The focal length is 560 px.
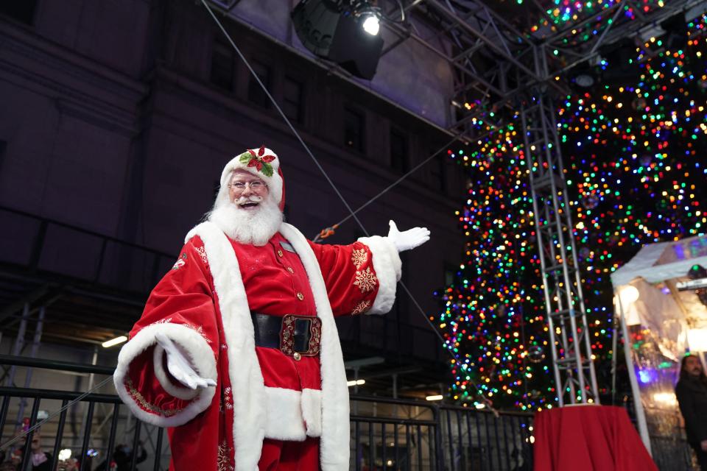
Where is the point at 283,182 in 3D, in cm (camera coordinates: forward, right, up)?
(269, -34, 26)

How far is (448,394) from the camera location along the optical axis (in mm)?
14508

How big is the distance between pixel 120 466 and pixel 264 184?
24.1 feet

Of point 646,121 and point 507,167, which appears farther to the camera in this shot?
point 507,167

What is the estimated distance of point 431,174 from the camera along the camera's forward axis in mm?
14820

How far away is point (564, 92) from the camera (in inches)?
367

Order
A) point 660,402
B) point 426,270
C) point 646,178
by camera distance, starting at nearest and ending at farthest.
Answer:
point 660,402
point 646,178
point 426,270

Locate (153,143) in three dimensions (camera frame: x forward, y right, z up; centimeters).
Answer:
(963, -347, 159)

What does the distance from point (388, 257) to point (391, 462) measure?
10.7m

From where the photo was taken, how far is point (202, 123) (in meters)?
10.4

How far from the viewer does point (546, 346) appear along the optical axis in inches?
376

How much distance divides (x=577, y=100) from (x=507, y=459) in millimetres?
7508

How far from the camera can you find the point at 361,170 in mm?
13086

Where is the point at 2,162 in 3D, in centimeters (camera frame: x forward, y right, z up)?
(835, -528, 110)

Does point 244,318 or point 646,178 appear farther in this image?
point 646,178

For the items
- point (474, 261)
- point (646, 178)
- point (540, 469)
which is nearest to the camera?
point (540, 469)

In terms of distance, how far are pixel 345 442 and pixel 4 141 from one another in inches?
336

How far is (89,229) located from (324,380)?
7.96 metres

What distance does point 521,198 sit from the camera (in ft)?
35.9

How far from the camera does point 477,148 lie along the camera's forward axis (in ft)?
39.8

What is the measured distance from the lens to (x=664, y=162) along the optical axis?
8.57m

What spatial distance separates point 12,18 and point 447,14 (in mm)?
6937

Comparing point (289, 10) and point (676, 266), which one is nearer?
point (676, 266)
